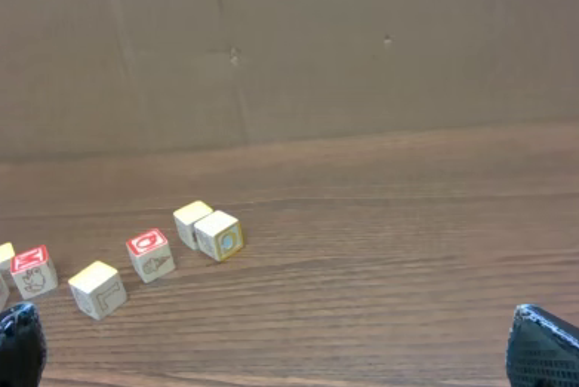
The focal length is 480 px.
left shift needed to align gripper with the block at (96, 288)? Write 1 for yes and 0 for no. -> 1
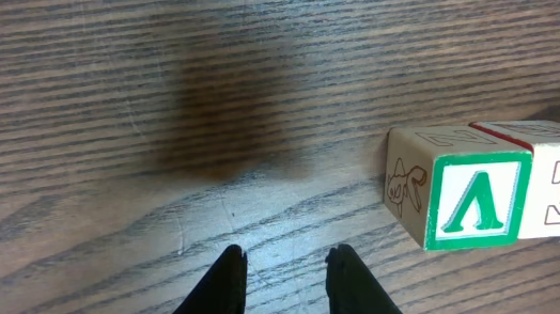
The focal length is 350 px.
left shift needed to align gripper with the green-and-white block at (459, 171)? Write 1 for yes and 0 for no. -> 0
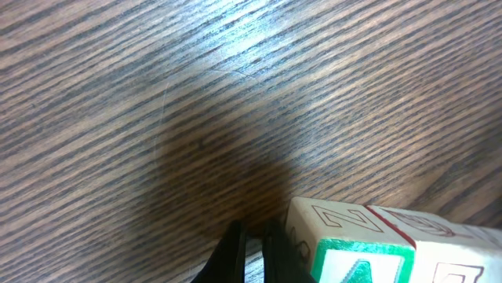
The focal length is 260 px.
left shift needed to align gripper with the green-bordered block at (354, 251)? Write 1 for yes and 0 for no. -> 0
